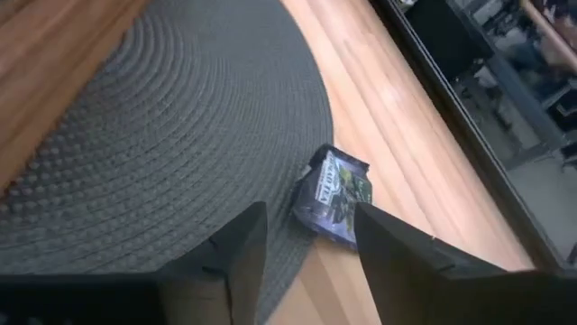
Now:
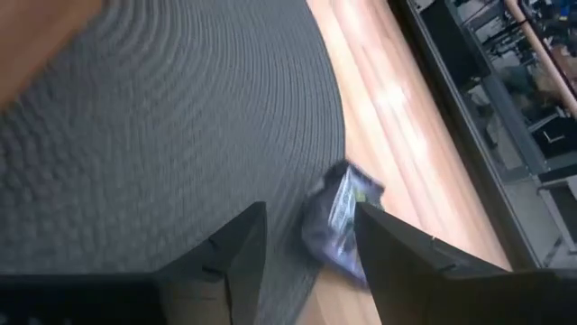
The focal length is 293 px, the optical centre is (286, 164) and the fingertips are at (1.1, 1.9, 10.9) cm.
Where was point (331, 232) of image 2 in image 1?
[319, 205]
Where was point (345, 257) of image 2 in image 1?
[336, 225]
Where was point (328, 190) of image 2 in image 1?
[314, 171]
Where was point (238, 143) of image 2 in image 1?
[236, 139]
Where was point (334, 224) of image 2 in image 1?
[322, 198]
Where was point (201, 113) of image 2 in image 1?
[203, 116]
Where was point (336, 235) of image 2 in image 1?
[325, 207]
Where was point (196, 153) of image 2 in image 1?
[199, 149]
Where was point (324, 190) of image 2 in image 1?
[310, 172]
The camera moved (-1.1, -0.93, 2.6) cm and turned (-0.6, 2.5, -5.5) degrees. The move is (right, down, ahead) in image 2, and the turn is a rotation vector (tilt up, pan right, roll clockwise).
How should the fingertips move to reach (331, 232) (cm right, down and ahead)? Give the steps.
Same point in image 1: (319, 205)
Lens distortion: small
Without the rotation = (319, 205) rotated by (0.6, -2.5, 5.5) degrees = (302, 204)
Disparity in x = 302 − 331 = -29 px
Pixels from centre = 302 − 286 = 16 px
Depth = (focal length × move right − pixels from centre × move ahead) / disparity = (293 × (-1.1) − 16 × 2.6) / (-29) = (-322.3 − 41.6) / (-29) = -363.9 / (-29) = 12.5 cm
Right of the camera = (x − centre x) × depth / focal length = (331 − 286) × 12.5 / 293 = 1.9 cm
Down from the camera = (y − centre y) × depth / focal length = (232 − 164) × 12.5 / 293 = 2.9 cm
Offset = (right, down, depth) − fingertips = (1.9, 2.9, 12.5) − (1.1, 1.9, 10.9) = (0.8, 1.0, 1.6) cm
Between the fingers? maybe
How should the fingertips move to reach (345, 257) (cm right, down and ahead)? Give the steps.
Same point in image 1: (336, 225)
Lens distortion: small
Without the rotation = (336, 225) rotated by (0.6, -2.5, 5.5) degrees = (317, 225)
Disparity in y = 225 − 257 = -32 px
Pixels from centre = 225 − 164 = 61 px
Depth = (focal length × move down − pixels from centre × move ahead) / disparity = (293 × (-0.93) − 61 × 2.6) / (-32) = (-272.49 − 158.6) / (-32) = -431.09 / (-32) = 13.5 cm
Right of the camera = (x − centre x) × depth / focal length = (345 − 286) × 13.5 / 293 = 2.7 cm
Down from the camera = (y − centre y) × depth / focal length = (257 − 164) × 13.5 / 293 = 4.3 cm
Offset = (right, down, depth) − fingertips = (2.7, 4.3, 13.5) − (1.1, 1.9, 10.9) = (1.6, 2.4, 2.6) cm
Between the fingers? no
